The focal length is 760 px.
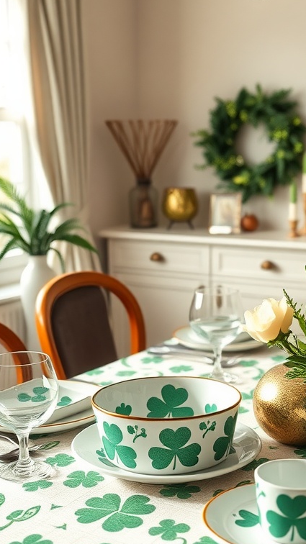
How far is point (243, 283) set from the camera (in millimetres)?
3433

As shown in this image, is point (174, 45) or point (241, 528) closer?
point (241, 528)

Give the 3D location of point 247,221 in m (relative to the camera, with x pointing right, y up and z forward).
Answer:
(0.45, 0.24, 3.65)

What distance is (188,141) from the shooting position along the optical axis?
3.99 meters

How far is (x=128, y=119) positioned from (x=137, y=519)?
10.8ft

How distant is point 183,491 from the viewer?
3.73 feet

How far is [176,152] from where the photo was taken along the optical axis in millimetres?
4030

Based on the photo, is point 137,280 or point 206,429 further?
point 137,280

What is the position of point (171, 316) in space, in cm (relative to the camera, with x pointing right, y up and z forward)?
(9, -22, 370)

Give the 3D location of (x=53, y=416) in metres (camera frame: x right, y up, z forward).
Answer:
(-0.19, -0.27, 1.43)

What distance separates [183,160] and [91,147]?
49 cm

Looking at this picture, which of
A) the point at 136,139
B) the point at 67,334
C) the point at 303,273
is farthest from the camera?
the point at 136,139

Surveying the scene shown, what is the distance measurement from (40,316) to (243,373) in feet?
1.98

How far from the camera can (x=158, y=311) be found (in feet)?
12.3

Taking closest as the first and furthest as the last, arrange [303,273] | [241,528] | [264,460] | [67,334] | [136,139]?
[241,528], [264,460], [67,334], [303,273], [136,139]

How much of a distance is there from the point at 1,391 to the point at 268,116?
2729 millimetres

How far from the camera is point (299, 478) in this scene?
100cm

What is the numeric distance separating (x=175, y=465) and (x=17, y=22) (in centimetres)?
260

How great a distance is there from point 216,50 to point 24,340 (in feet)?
5.70

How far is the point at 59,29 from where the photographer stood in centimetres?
340

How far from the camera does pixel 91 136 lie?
388cm

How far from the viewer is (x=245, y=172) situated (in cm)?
373

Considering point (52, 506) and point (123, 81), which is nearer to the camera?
point (52, 506)
